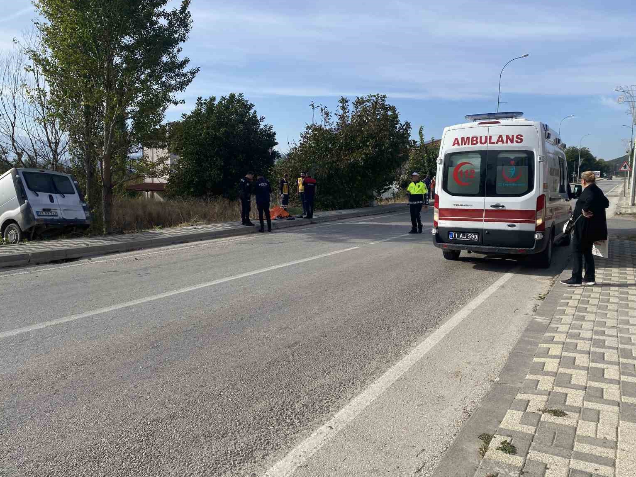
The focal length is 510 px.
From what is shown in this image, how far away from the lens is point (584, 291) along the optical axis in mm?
6951

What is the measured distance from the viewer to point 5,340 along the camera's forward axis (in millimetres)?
4949

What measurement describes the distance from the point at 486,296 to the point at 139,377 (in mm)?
4825

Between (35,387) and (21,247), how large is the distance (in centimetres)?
813

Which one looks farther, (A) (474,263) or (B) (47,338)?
(A) (474,263)

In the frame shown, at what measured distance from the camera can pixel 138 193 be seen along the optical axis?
116 ft

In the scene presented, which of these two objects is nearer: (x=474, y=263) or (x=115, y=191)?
(x=474, y=263)

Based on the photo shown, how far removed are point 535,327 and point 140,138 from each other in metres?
15.2

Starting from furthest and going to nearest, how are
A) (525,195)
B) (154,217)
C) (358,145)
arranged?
(358,145)
(154,217)
(525,195)

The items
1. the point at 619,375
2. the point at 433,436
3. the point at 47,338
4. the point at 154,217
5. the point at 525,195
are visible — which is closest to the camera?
the point at 433,436

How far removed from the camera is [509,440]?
303 centimetres

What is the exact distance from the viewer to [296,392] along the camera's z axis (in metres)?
3.88

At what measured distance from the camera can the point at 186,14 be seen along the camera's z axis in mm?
17811

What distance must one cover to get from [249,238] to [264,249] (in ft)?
8.09

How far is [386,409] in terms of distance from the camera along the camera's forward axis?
142 inches

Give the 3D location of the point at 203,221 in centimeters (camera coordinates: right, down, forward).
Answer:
(-410, -60, 1815)

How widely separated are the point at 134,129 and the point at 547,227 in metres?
13.5

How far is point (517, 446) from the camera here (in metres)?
2.96

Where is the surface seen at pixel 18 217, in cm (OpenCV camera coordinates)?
(-743, -52, 1259)

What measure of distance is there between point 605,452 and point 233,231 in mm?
12703

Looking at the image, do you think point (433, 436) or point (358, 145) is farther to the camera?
point (358, 145)

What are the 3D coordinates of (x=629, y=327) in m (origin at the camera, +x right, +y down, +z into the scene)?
(3.15, 0.90, 5.16)

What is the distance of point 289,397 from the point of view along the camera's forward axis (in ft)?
12.4
